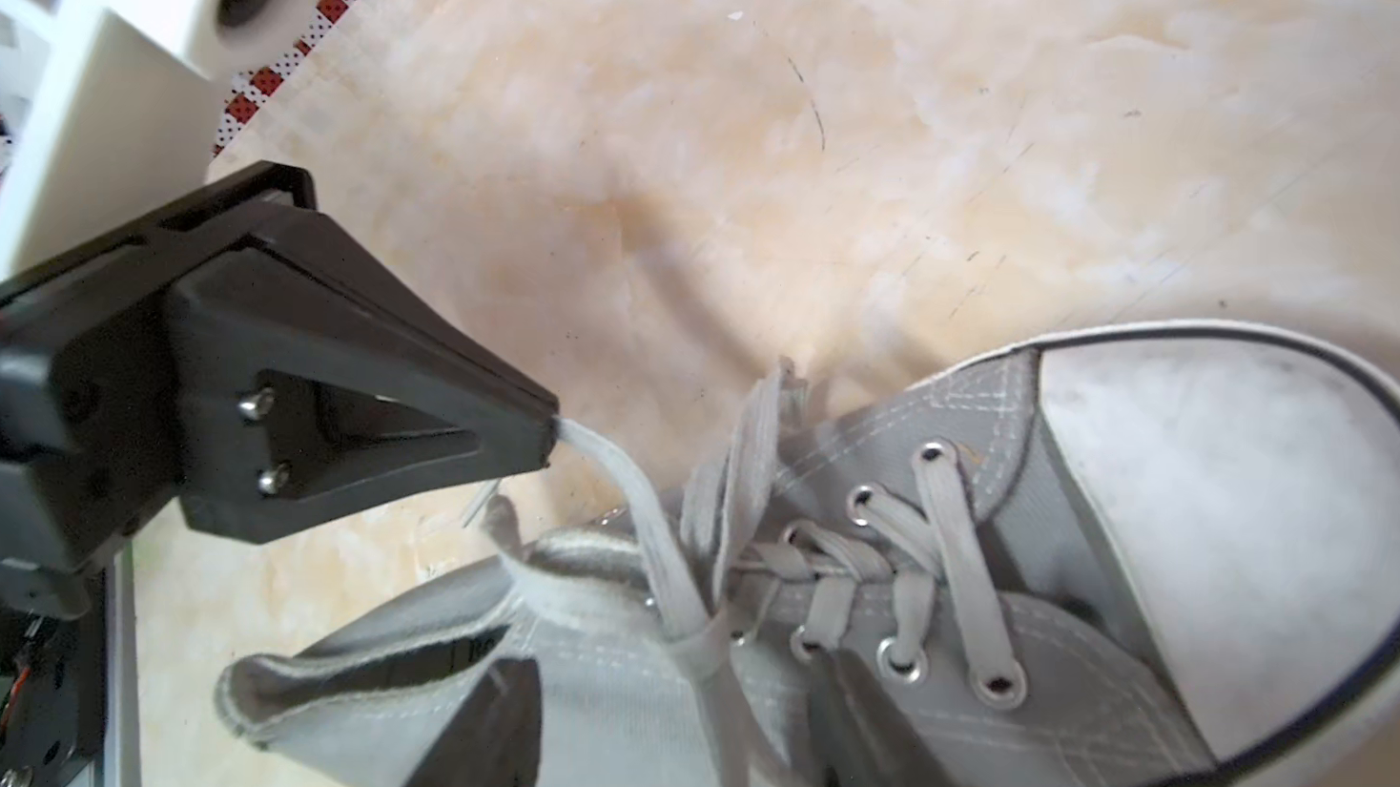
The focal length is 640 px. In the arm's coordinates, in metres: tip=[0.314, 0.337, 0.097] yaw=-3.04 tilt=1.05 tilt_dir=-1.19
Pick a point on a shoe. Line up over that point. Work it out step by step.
Shoe: pixel (1139, 542)
Going straight down, the gripper lands at: (736, 712)
Gap right in the image ≈ 0.072 m
Gap up in the image ≈ 0.025 m
Image right, in the arm's axes = (cos(yaw), sin(yaw)) = (cos(-3.04), sin(-3.04)) = (-0.995, -0.101)
Image up, in the arm's axes = (-sin(yaw), cos(yaw)) = (0.101, -0.995)
Move = gap right · image right + gap up · image up = 0.072 · (-0.995, -0.101) + 0.025 · (0.101, -0.995) = (-0.069, -0.032) m
New position = tip + move = (0.314, 0.337) + (-0.069, -0.032) = (0.245, 0.305) m
Distance to move = √((-0.069)² + (-0.032)²) = 0.076 m
Lined up to begin with (within 0.02 m)? 0.076 ≥ 0.02, so no
